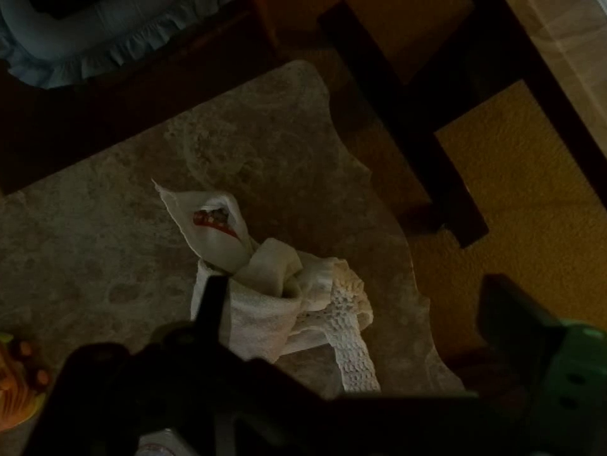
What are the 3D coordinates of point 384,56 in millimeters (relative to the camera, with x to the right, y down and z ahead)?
(199, -424, 1171)

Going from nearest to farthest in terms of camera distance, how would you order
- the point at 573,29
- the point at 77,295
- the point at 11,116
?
the point at 573,29 < the point at 77,295 < the point at 11,116

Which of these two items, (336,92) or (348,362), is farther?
(336,92)

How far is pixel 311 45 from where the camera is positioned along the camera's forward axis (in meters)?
1.178

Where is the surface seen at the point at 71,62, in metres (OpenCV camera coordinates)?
(-0.363, -0.258, 0.701)

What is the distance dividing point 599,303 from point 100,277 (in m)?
1.188

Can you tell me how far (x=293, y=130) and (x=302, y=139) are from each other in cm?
1.7

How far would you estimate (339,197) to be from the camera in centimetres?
60.5

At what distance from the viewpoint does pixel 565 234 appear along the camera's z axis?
119.8cm

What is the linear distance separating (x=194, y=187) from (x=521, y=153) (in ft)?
2.971

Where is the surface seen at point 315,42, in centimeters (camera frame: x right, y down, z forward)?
(2.8, -46.6, 117.7)

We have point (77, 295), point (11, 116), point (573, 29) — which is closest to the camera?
point (573, 29)

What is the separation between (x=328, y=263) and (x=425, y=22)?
868mm

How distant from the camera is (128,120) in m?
1.138

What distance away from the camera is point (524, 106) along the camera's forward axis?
3.871 feet

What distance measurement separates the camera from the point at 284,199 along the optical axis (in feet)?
1.975

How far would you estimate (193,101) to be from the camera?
1.149m

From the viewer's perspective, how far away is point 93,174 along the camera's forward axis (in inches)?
23.12

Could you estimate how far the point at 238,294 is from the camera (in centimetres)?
51.2

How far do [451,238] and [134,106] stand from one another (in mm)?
862

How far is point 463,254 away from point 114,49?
3.021ft

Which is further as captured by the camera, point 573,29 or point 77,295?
point 77,295

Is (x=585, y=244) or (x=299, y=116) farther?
(x=585, y=244)
